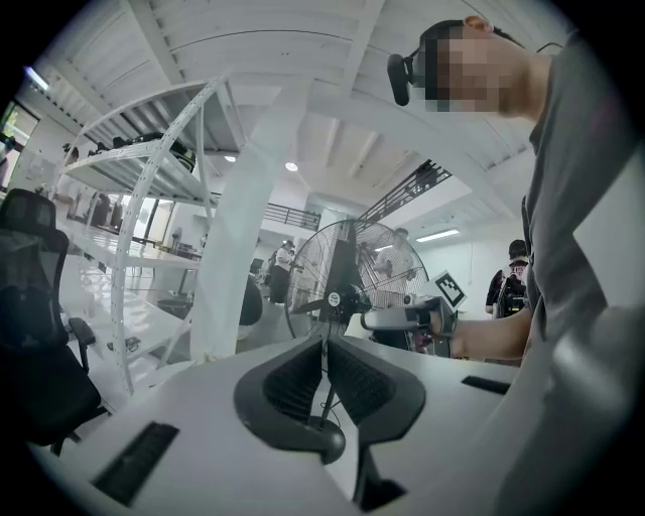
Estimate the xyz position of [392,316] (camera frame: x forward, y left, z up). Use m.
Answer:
(0.190, -0.096, -0.081)

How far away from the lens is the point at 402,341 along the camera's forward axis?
0.201m

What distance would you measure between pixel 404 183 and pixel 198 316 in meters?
4.947

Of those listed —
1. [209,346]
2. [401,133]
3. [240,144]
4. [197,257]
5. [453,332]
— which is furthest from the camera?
[197,257]

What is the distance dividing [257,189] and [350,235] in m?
0.594

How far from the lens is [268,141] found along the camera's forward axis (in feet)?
2.738

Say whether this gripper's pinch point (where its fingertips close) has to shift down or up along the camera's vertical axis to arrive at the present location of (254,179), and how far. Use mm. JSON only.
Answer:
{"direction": "up", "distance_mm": 522}

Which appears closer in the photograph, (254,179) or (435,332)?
(435,332)

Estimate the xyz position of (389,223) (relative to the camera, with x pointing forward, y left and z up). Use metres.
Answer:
(3.878, -1.820, 0.958)

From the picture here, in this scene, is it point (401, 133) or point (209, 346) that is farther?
point (401, 133)

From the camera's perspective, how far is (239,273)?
0.833 m

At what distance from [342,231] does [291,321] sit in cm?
61.1

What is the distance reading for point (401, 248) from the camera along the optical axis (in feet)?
1.884

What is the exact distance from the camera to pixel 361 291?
68.3 centimetres

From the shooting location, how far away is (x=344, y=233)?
760 millimetres

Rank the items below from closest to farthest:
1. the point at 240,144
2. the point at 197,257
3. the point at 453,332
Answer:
1. the point at 453,332
2. the point at 240,144
3. the point at 197,257

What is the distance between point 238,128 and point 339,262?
3.530 ft

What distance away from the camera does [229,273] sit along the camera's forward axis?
29.26 inches

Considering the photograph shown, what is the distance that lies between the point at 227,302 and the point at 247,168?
797mm

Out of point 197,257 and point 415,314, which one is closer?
point 415,314

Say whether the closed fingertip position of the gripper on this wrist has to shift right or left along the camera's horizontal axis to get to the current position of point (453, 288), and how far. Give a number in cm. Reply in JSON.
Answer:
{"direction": "right", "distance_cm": 20.9}

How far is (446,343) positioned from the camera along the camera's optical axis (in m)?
0.176

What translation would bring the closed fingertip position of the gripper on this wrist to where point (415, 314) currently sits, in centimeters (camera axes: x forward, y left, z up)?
(8.2, -12.6, -2.8)

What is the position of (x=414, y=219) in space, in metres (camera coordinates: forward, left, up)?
(2.988, -2.024, 0.863)

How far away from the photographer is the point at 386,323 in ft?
0.611

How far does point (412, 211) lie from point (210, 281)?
3.684 meters

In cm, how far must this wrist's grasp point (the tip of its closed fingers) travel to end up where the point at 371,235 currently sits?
62.1
